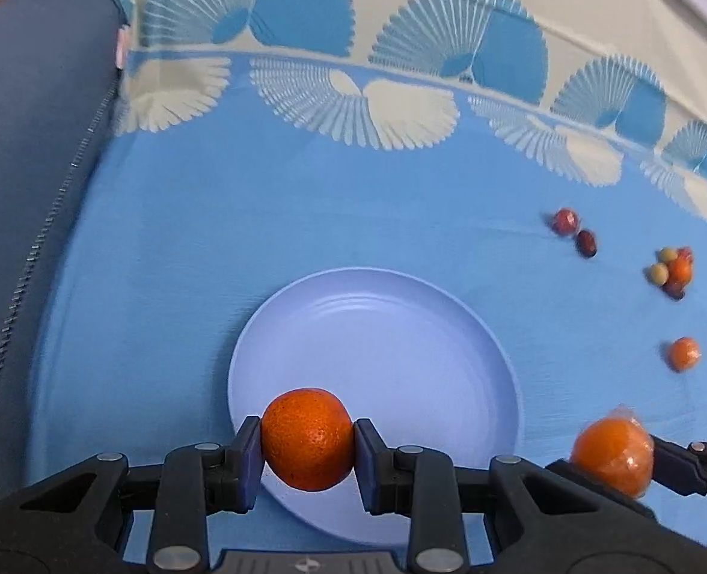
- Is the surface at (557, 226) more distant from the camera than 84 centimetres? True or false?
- false
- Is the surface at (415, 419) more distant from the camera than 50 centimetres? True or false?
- false
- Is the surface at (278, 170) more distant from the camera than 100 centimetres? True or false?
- false
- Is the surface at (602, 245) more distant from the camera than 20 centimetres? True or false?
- true
